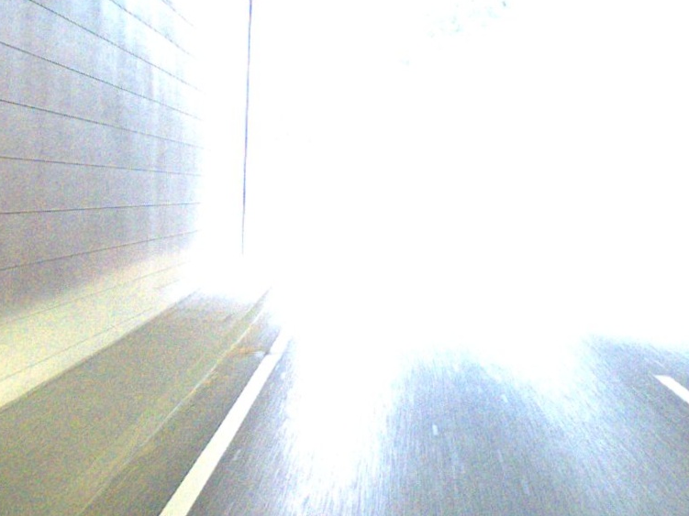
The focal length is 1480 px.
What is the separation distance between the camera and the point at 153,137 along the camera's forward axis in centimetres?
1329

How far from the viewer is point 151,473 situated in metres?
7.88

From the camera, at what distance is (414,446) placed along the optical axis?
860 cm

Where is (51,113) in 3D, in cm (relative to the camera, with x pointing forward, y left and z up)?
(935, 181, 87)

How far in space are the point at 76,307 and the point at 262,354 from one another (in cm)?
285

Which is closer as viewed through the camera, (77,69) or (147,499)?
(147,499)

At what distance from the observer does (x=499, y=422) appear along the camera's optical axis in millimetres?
9313

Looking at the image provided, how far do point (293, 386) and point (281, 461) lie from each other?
9.15ft

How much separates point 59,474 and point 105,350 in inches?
170

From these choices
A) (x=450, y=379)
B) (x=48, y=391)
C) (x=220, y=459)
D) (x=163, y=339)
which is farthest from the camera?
(x=163, y=339)

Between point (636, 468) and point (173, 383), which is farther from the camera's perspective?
point (173, 383)

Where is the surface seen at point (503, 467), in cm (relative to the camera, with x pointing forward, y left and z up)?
(781, -84, -105)

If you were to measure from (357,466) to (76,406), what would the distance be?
1.91 meters

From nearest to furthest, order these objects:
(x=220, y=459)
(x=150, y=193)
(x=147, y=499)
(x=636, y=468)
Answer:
(x=147, y=499), (x=636, y=468), (x=220, y=459), (x=150, y=193)

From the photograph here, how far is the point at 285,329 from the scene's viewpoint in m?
14.8

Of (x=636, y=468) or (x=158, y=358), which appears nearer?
(x=636, y=468)

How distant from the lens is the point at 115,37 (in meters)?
11.4

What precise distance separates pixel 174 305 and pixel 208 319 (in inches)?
38.2

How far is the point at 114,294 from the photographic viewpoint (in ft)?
38.2

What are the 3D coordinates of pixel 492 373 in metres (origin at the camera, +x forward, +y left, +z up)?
(11.55, -1.15, -0.86)

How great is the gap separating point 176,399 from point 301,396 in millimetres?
985

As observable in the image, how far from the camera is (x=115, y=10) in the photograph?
11.3 metres

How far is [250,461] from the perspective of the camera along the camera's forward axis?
8106 millimetres
